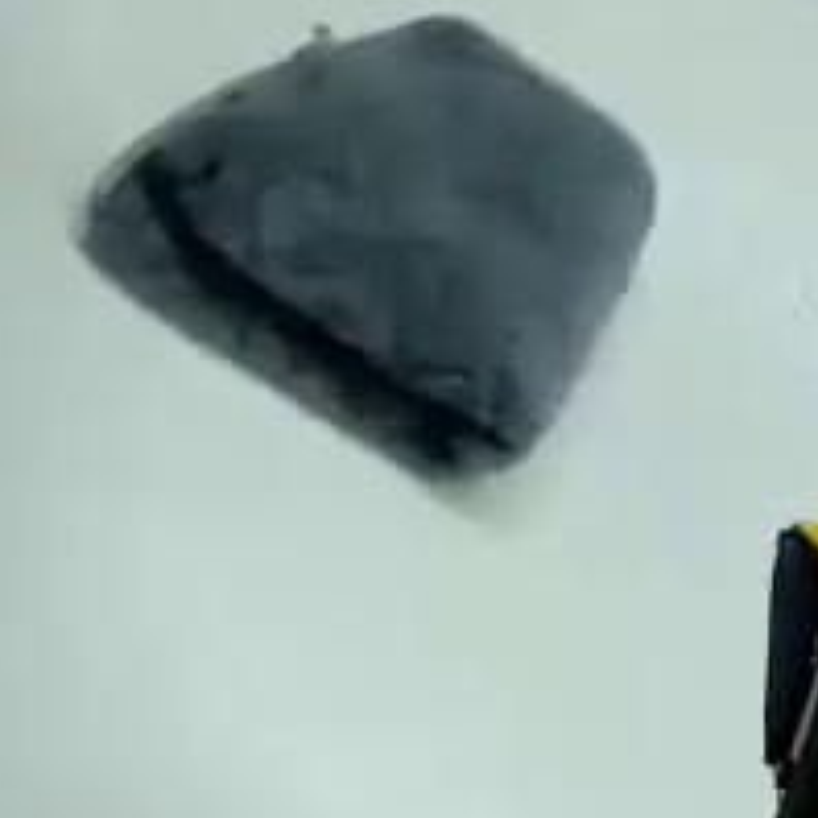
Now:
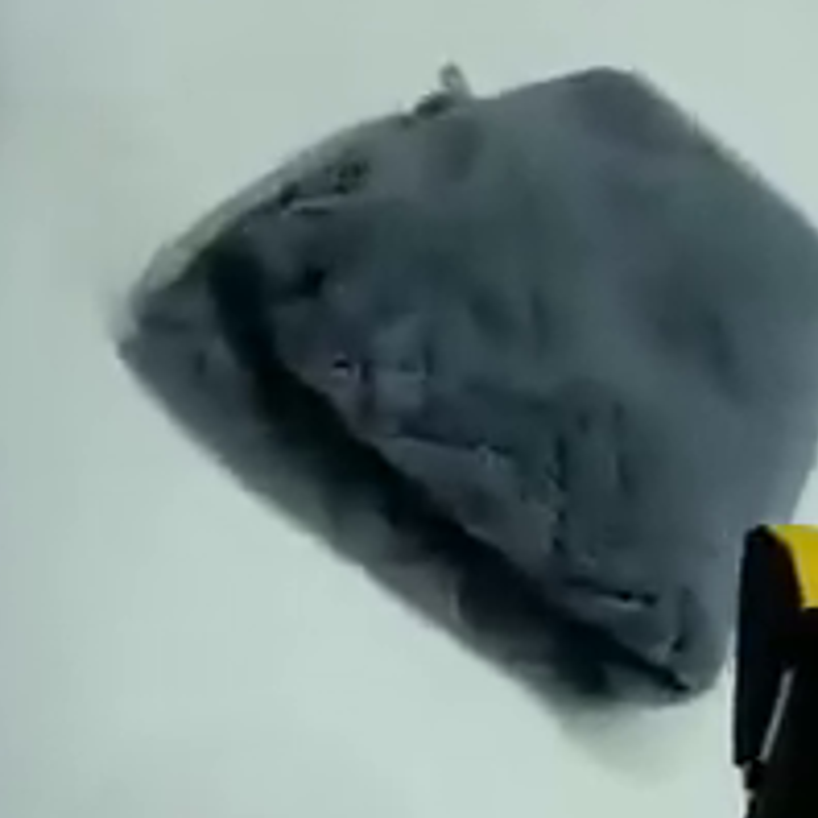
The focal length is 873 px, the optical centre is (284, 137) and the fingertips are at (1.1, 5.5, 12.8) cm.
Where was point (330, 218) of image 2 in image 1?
[219, 126]
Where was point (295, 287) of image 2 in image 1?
[198, 176]
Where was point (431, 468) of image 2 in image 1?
[304, 294]
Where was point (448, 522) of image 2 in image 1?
[320, 333]
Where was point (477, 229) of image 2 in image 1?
[328, 125]
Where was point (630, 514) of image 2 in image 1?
[451, 315]
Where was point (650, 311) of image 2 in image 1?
[468, 178]
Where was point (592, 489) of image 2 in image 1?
[422, 299]
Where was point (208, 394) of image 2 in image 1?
[139, 260]
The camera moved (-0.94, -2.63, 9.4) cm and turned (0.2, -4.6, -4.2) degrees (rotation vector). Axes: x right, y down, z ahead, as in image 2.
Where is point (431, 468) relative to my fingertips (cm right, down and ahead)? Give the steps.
Match in image 1: (304, 294)
Lens distortion: too large to triangulate
Depth ≈ 19.9 cm
Right of the camera ≈ 3.6 cm
Down from the camera ≈ 8.1 cm
From the fingertips = (right, down, depth) - fingertips = (3.6, 8.1, 19.9) - (1.1, 5.5, 12.8) = (2.5, 2.6, 7.1) cm
Between the fingers? no
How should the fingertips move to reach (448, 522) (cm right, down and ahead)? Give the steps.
Match in image 1: (320, 333)
Lens distortion: too large to triangulate
Depth ≈ 21.4 cm
Right of the camera ≈ 4.4 cm
Down from the camera ≈ 10.3 cm
From the fingertips = (right, down, depth) - fingertips = (4.4, 10.3, 21.4) - (1.1, 5.5, 12.8) = (3.3, 4.8, 8.6) cm
Between the fingers? no
